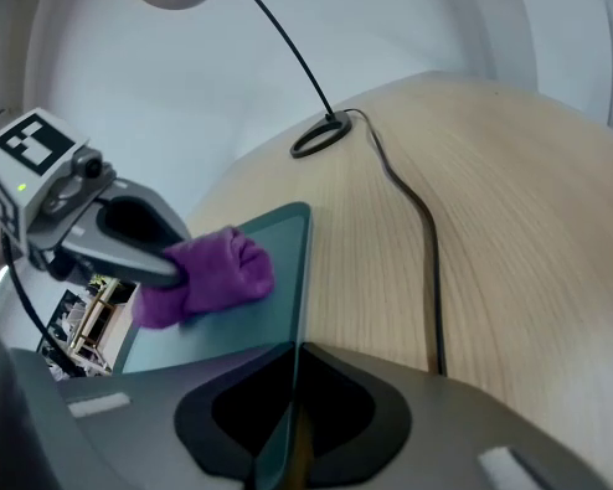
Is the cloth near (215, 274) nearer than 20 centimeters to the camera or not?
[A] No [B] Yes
[B]
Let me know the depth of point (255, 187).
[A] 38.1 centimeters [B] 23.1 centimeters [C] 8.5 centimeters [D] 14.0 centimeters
[A]
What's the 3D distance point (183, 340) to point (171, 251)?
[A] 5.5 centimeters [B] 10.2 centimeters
[B]
